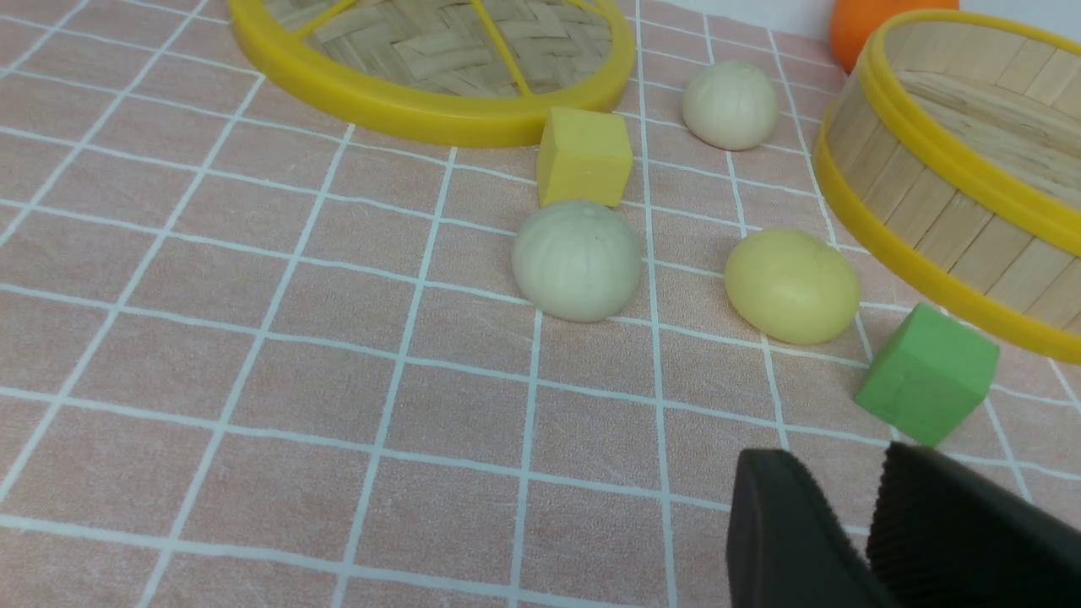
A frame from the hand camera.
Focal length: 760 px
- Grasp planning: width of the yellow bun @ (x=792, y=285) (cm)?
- 5.8cm
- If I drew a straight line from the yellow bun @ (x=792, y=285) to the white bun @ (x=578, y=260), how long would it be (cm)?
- 9.1cm
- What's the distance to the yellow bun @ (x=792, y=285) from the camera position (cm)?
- 31.3cm
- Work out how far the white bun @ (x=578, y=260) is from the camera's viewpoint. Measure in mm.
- 292mm
